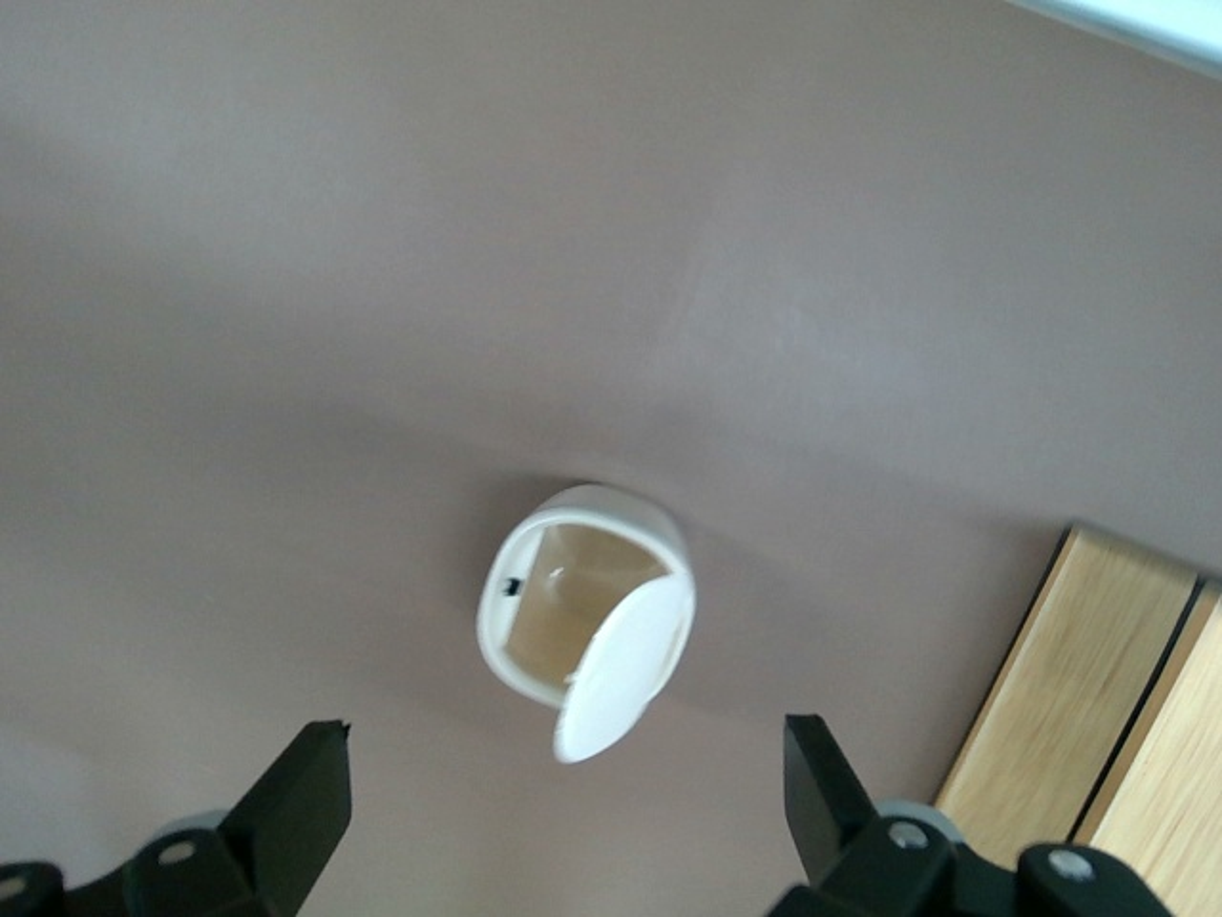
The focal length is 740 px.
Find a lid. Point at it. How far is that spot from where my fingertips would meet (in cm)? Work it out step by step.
Where the fingertips would meet: pixel (573, 712), depth ≈ 15.5 cm
Lid: pixel (625, 663), depth ≈ 43.8 cm
Forward = object depth - fingertip depth = 43.8 - 15.5 = 28.3 cm
Right of the fingertips ≈ 1.3 cm
Down from the fingertips ≈ 6.8 cm
Straight-line distance = √(forward² + right² + down²) = √(28.3² + 1.3² + 6.8²) = 29.1 cm
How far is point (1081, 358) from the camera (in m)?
0.548
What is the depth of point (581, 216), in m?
0.567
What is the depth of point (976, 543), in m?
0.573
